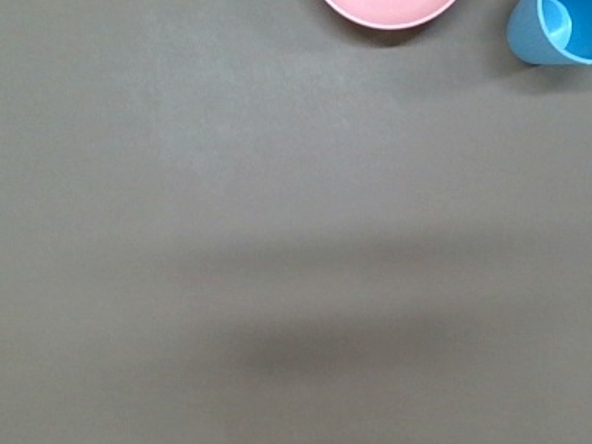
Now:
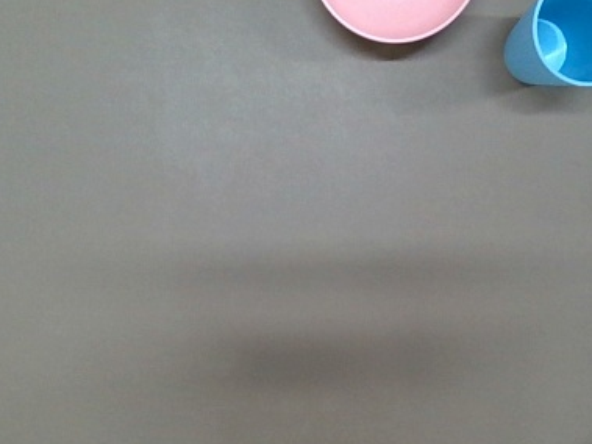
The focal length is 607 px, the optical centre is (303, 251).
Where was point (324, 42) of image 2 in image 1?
[320, 32]
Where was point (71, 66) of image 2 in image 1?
[61, 70]
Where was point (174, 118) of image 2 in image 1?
[170, 118]
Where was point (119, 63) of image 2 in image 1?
[111, 64]
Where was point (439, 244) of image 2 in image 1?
[449, 234]
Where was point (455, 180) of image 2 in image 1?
[462, 167]
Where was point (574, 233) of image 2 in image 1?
[586, 216]
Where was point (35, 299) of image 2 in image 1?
[38, 310]
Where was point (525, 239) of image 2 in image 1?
[537, 224]
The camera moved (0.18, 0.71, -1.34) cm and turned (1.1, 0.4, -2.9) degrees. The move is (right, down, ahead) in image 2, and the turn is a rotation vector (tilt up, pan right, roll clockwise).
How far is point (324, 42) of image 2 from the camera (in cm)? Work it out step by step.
In image 1: (320, 32)
Lens distortion: small
Without the rotation = (320, 32) rotated by (-1.1, -0.4, 2.9) degrees = (326, 46)
Shift in y = 46 - 42 = 4 px, too small to triangulate
Depth ≈ 52.1 cm
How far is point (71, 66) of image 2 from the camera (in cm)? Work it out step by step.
In image 1: (61, 70)
Lens distortion: small
Without the rotation = (61, 70) rotated by (-1.1, -0.4, 2.9) degrees = (67, 70)
Shift in x = 67 - 71 = -4 px, too small to triangulate
Depth ≈ 52.4 cm
